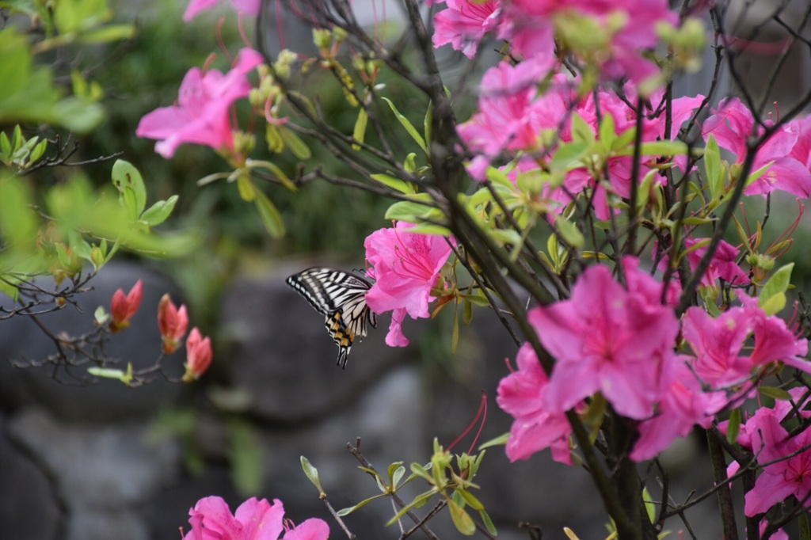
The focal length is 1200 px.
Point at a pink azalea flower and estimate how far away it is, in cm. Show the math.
Pixel: (607, 344)
Edge pixels: (605, 266), (619, 413)
Apparent size = √((619 - 605)² + (413 - 266)²) = 148 px
Real size ≈ 5.7 cm
Depth = focal length × real size / apparent size = 1200 × 5.7 / 148 = 46.2 cm
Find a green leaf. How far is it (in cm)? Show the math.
Pixel: (713, 168)
Edge pixels: (710, 134), (716, 199)
Apparent size = √((716 - 710)² + (199 - 134)²) = 65 px
Real size ≈ 2.9 cm
Depth = focal length × real size / apparent size = 1200 × 2.9 / 65 = 53.5 cm
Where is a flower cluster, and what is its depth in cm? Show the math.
Pixel: (202, 108)
Edge pixels: (155, 147), (262, 58)
Apparent size = √((262 - 155)² + (147 - 58)²) = 139 px
Real size ≈ 5.5 cm
Depth = focal length × real size / apparent size = 1200 × 5.5 / 139 = 47.5 cm
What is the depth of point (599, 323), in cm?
47.0
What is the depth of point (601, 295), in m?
0.47
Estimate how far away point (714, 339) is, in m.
0.50
